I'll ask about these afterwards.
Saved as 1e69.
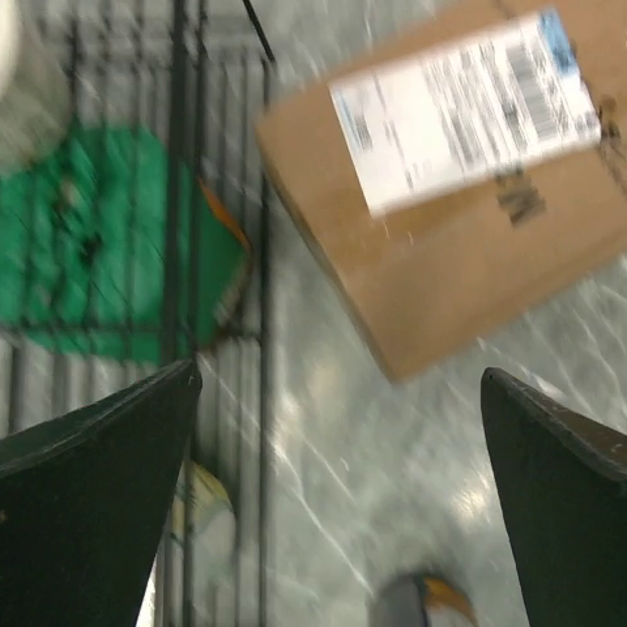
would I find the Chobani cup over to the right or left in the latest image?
left
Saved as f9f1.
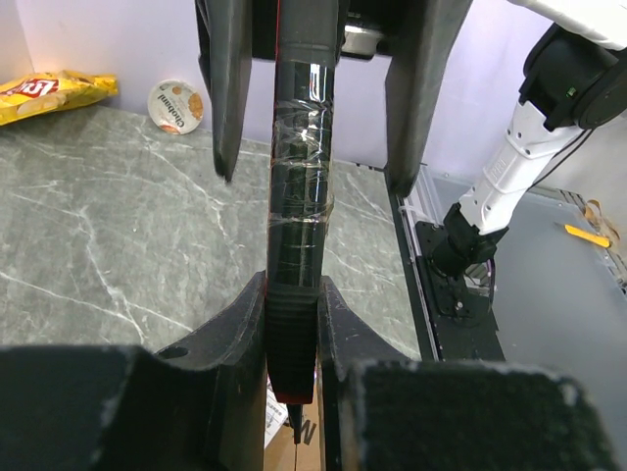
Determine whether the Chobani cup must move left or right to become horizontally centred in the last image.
right
